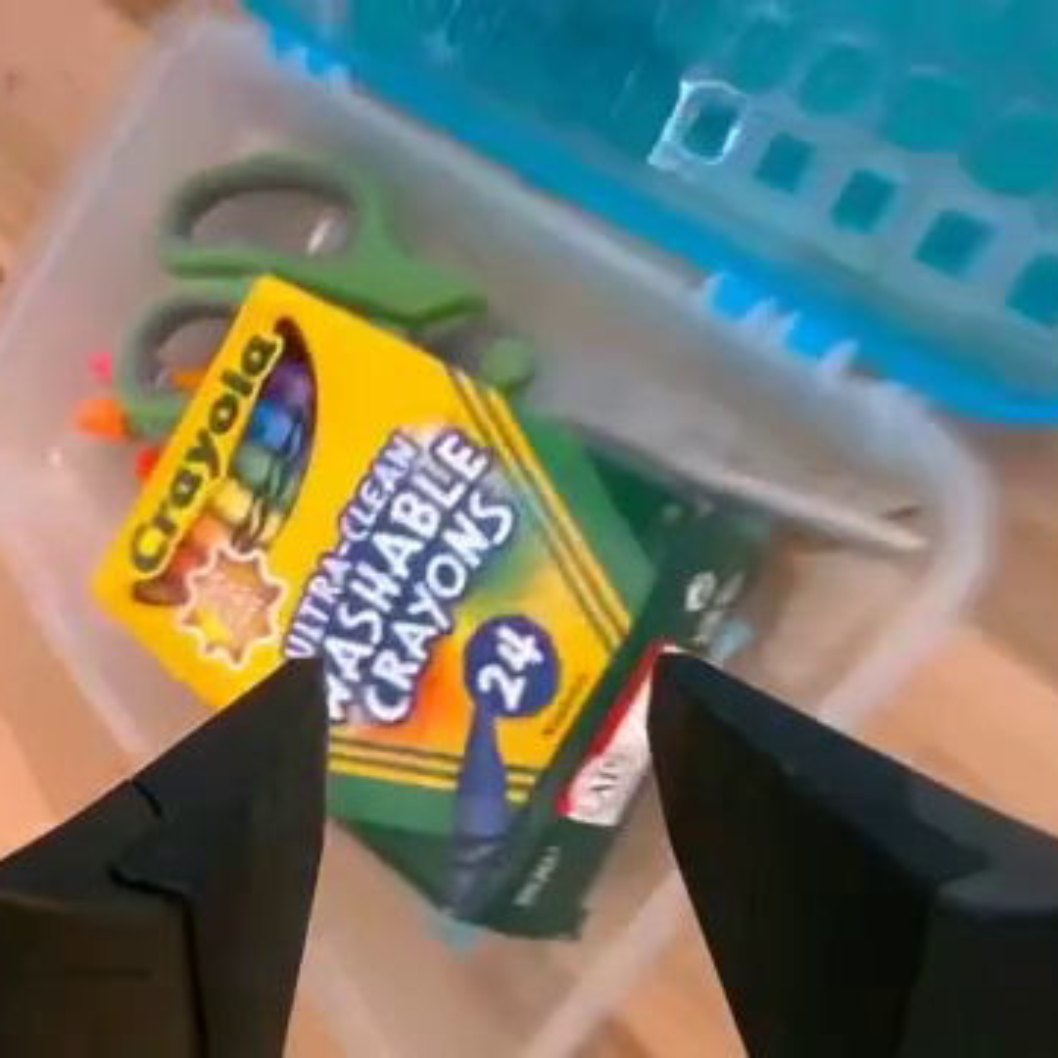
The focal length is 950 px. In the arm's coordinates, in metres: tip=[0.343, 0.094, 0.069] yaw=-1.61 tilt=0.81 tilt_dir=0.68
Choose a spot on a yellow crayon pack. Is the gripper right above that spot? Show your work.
Yellow crayon pack: at (368, 601)
Where the gripper would land: (715, 709)
Gap right in the image ≈ -0.045 m
Gap up in the image ≈ 0.018 m
Image right, in the arm's axes = (cos(yaw), sin(yaw)) = (cos(-1.61), sin(-1.61)) = (-0.039, -0.999)
Image up, in the arm's axes = (-sin(yaw), cos(yaw)) = (0.999, -0.039)
Move = gap right × image right + gap up × image up = -0.045 × (-0.039, -0.999) + 0.018 × (0.999, -0.039) = (0.020, 0.044) m
New position = tip + move = (0.343, 0.094) + (0.020, 0.044) = (0.363, 0.138) m
Length of the move = √(0.020² + 0.044²) = 0.048 m
Lined up (within 0.02 m)? 0.048 ≥ 0.02, so no
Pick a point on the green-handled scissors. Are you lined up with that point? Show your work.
Green-handled scissors: at (263, 236)
Where the gripper would land: (715, 709)
Gap right in the image ≈ -0.104 m
Gap up in the image ≈ 0.120 m
Image right, in the arm's axes = (cos(yaw), sin(yaw)) = (cos(-1.61), sin(-1.61)) = (-0.039, -0.999)
Image up, in the arm's axes = (-sin(yaw), cos(yaw)) = (0.999, -0.039)
Move = gap right × image right + gap up × image up = -0.104 × (-0.039, -0.999) + 0.120 × (0.999, -0.039) = (0.124, 0.099) m
New position = tip + move = (0.343, 0.094) + (0.124, 0.099) = (0.467, 0.193) m
Length of the move = √(0.124² + 0.099²) = 0.159 m
Lined up (within 0.02 m)? 0.159 ≥ 0.02, so no
